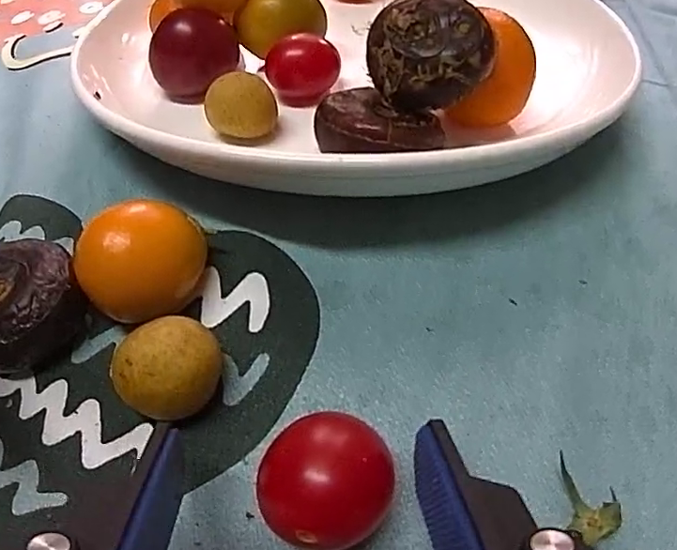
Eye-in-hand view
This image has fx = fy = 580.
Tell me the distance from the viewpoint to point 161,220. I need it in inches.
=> about 6.1 in
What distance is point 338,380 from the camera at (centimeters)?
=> about 14.9 cm
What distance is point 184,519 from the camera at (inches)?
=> about 5.0 in
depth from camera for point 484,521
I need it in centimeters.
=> about 8.4 cm
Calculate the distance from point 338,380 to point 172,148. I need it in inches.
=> about 3.3 in
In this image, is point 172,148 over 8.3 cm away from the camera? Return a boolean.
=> true
